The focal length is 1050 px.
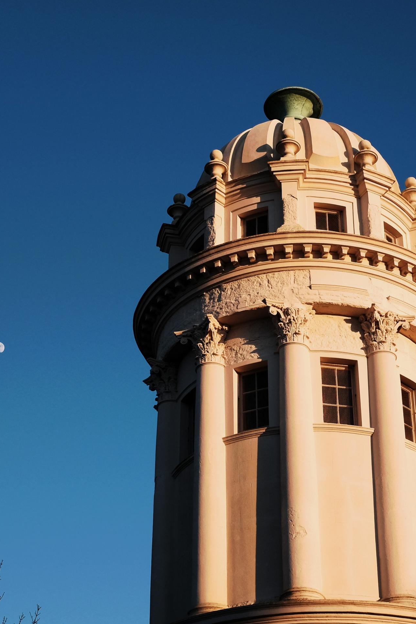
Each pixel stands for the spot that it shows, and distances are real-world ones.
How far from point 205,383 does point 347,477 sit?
14.5 feet

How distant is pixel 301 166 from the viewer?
29632mm

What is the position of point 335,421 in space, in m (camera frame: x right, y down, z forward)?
(3.14, 2.70, 25.74)

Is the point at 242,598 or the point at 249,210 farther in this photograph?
the point at 249,210

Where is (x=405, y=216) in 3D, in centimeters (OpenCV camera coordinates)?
(586, -284, 3118)

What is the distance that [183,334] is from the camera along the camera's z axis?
27.9 metres

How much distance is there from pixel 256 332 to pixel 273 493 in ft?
14.8

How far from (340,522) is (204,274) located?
777 centimetres

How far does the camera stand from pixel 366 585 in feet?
76.5

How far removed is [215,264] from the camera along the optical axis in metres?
27.8

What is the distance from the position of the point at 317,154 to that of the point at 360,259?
480 centimetres

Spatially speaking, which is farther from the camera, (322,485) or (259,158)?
(259,158)

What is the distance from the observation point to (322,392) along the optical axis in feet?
85.7

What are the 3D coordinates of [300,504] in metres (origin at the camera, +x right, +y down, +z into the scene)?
(2.10, 4.34, 23.59)

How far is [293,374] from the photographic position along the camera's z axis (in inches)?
999

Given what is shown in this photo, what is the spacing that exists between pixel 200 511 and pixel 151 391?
5863mm

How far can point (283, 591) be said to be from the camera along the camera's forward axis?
22.6 m

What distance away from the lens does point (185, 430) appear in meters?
28.2

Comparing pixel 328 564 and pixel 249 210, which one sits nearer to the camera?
pixel 328 564

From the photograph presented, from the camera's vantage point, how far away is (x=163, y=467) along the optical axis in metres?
27.9

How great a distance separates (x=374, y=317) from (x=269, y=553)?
6644mm
